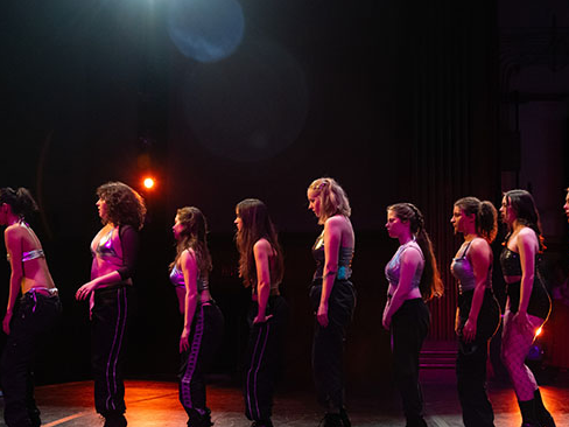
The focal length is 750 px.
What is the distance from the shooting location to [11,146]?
8954 mm

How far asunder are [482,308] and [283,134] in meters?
5.41

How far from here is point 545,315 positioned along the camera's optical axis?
4650mm

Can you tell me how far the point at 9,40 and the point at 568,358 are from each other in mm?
7775

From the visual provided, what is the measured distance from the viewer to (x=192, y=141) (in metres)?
9.88

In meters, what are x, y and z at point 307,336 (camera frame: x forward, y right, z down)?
(8.47, 0.26, 1.39)

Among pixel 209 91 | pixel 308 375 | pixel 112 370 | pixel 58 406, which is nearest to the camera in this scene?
pixel 112 370

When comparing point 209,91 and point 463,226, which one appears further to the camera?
point 209,91

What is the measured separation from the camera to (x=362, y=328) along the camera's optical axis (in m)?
8.36

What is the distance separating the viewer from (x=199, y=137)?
989 centimetres

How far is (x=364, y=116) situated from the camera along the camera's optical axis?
9.59 meters

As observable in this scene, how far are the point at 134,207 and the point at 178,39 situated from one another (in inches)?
230

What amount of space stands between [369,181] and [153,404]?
4.09m

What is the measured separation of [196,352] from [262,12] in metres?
6.30

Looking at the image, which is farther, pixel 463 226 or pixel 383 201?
pixel 383 201

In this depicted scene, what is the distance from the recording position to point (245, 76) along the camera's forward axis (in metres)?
9.97

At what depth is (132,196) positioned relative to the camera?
4806 millimetres

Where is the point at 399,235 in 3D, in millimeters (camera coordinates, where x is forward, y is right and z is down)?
(4898, 753, 142)

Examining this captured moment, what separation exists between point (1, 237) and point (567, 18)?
7.76 m

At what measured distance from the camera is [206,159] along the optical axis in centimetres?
982

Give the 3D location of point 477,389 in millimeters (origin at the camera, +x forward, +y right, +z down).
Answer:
(4774, 1239, 1126)

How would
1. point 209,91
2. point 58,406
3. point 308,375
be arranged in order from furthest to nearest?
point 209,91
point 308,375
point 58,406
